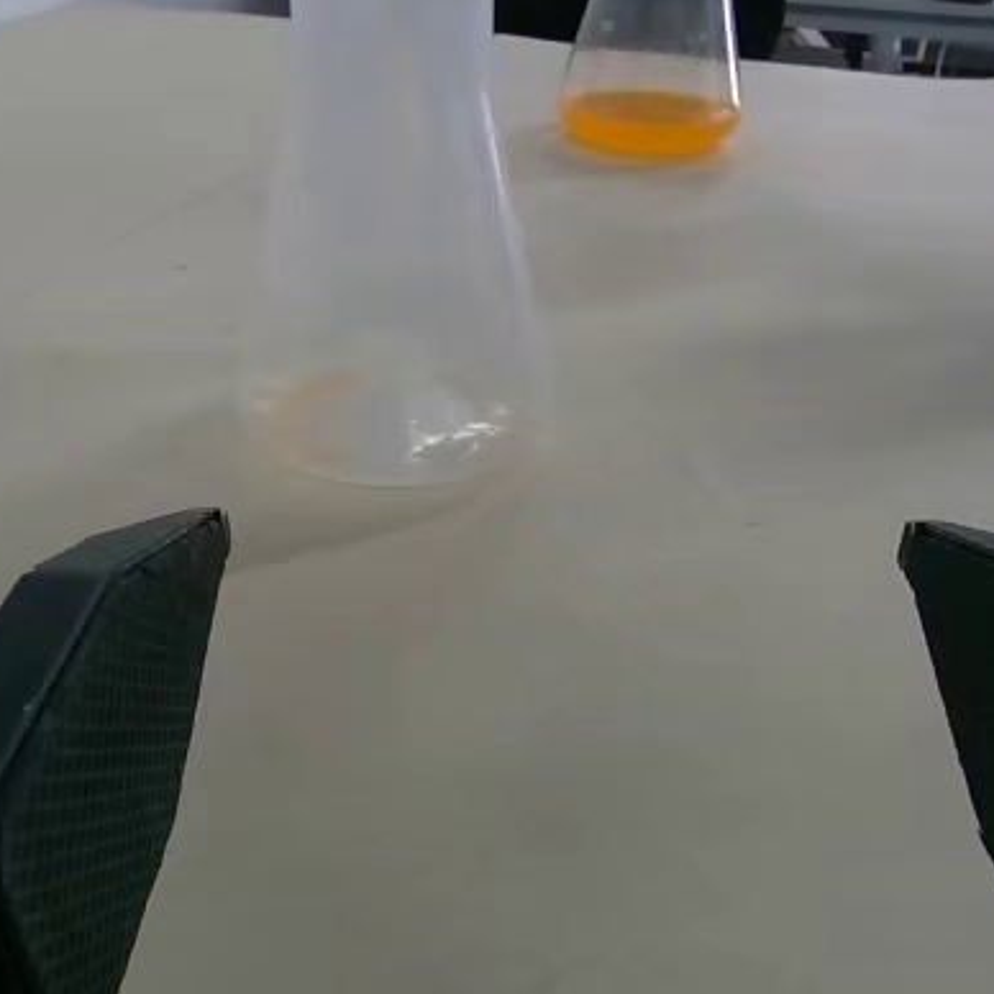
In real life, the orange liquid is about 3.4 inches long.
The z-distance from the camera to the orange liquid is 19.1 inches.
